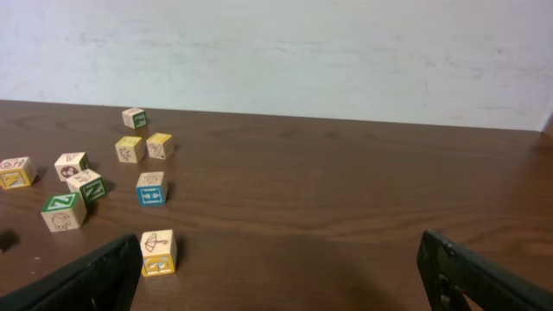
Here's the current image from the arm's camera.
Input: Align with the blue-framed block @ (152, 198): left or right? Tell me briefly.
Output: Left, I think.
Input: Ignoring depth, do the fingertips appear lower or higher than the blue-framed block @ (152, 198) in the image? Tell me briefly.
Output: In the image, the fingertips appear lower than the blue-framed block @ (152, 198).
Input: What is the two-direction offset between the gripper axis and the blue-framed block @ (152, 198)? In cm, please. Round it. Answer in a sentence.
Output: It's 15 cm left and 12 cm down in the gripper's frame.
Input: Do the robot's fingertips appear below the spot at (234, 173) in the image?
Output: Yes.
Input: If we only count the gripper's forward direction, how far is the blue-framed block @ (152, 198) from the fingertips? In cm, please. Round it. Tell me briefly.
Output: Estimated 22 cm.
